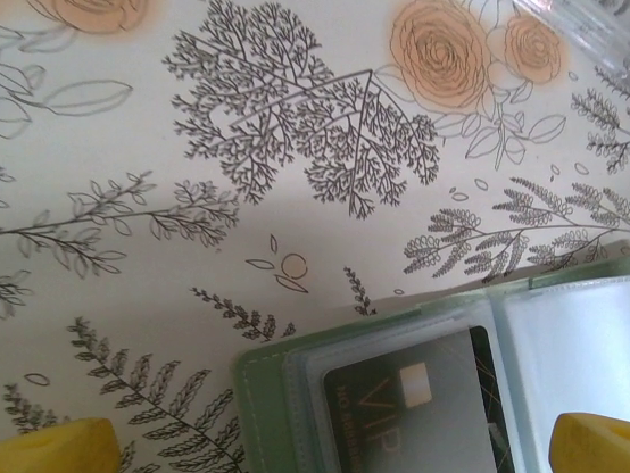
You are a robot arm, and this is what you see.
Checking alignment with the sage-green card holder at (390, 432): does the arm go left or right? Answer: right
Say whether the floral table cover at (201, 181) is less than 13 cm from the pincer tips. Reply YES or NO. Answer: YES
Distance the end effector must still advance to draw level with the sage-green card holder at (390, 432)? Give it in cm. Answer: 1.9 cm
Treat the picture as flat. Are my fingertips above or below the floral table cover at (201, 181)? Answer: below
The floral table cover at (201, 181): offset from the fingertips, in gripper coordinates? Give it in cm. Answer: left 3.6 cm, up 4.2 cm, forward 4.9 cm
